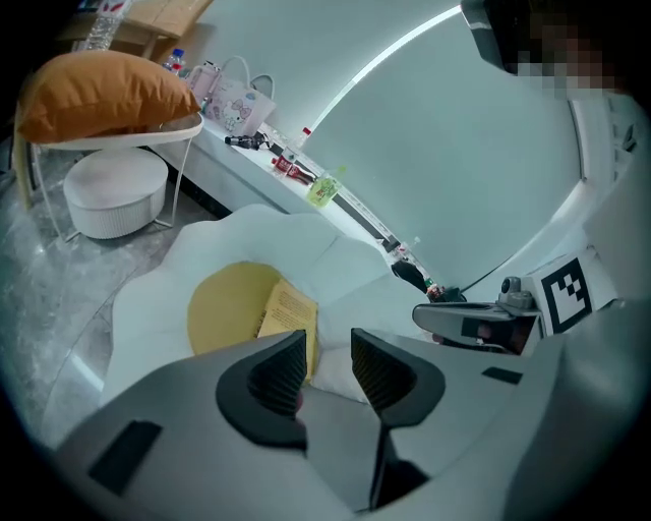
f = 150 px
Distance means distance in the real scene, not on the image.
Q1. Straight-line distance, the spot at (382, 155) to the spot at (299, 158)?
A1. Around 40.9 cm.

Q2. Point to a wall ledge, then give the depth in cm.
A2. (262, 167), 55.8 cm

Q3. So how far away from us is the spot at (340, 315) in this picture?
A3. Around 47.9 cm.

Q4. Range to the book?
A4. Around 38.8 cm.

